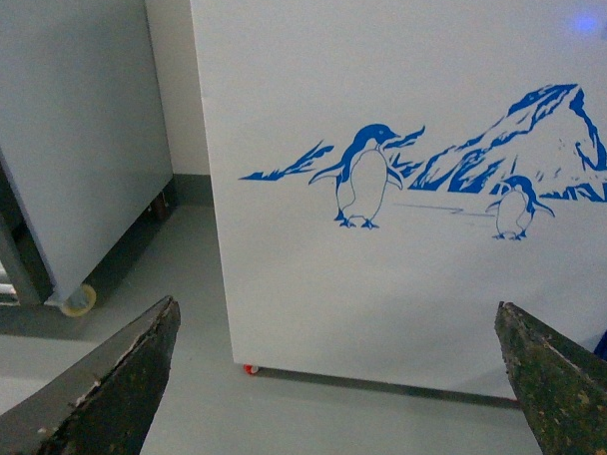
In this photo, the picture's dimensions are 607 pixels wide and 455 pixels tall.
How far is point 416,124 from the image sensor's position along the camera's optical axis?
390mm

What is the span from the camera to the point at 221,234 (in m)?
0.488

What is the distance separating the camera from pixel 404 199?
431 millimetres

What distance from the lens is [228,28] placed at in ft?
1.212

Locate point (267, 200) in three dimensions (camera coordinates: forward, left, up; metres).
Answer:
(0.455, 0.042, 0.031)

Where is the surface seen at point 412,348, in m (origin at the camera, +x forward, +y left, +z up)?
(0.555, -0.153, -0.170)

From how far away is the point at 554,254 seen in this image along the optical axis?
441 mm

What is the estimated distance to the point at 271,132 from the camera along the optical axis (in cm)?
41.5

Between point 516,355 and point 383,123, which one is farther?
point 383,123

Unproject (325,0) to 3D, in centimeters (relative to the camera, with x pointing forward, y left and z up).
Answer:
(34.8, -2.0, 19.9)

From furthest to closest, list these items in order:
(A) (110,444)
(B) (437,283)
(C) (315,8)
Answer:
(B) (437,283) > (C) (315,8) > (A) (110,444)

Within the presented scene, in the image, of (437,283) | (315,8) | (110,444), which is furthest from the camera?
(437,283)

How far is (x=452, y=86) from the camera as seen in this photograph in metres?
0.369

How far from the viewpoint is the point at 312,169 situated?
0.428 metres

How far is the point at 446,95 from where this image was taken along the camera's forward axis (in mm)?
374

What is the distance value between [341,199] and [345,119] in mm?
88

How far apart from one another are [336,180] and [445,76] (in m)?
0.145

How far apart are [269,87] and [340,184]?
0.124 meters

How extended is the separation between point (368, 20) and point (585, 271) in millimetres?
363

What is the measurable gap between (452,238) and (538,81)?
176 mm

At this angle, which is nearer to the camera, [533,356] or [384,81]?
[533,356]

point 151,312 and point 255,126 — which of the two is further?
point 255,126

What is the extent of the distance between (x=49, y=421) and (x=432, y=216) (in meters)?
0.419
